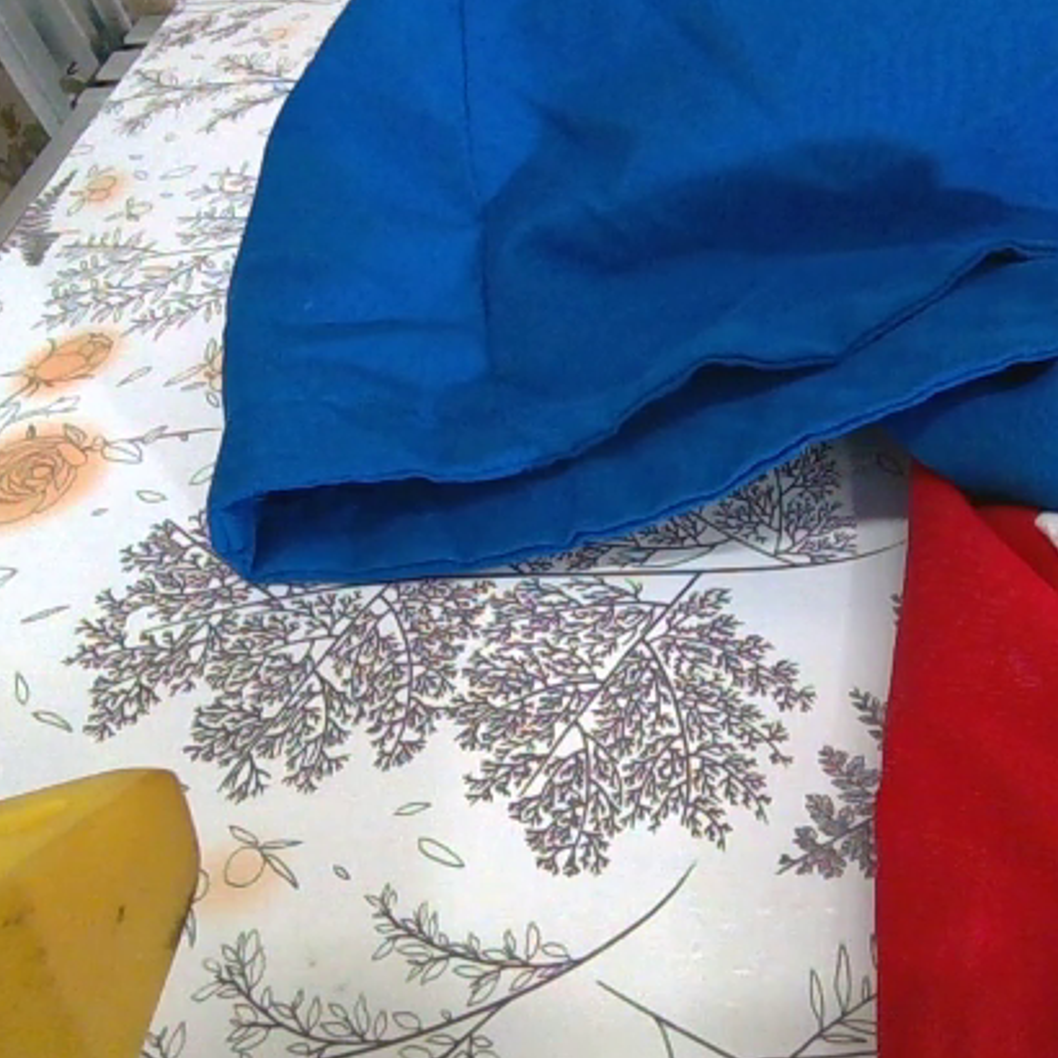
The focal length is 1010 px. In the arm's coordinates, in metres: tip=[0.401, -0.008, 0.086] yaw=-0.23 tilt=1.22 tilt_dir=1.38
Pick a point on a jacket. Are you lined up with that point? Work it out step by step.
Jacket: pixel (718, 163)
Spot straight below the gripper: (741, 1016)
Error right in the picture ≈ 0.005 m, after correcting for the viewing angle (in raw pixels, the point is left of the landing spot)
Error up in the picture ≈ 0.153 m
Picture right, in the arm's axes = (cos(yaw), sin(yaw)) = (cos(-0.23), sin(-0.23)) = (0.974, -0.228)
Picture up, in the arm's axes = (-sin(yaw), cos(yaw)) = (0.228, 0.974)
Move = error right * picture right + error up * picture up = 0.005 * (0.974, -0.228) + 0.153 * (0.228, 0.974) = (0.040, 0.148) m
New position = tip + move = (0.401, -0.008) + (0.040, 0.148) = (0.441, 0.140) m
Length of the move = sqrt(0.040^2 + 0.148^2) = 0.153 m
Lined up (within 0.02 m)? 0.153 >= 0.02, so no
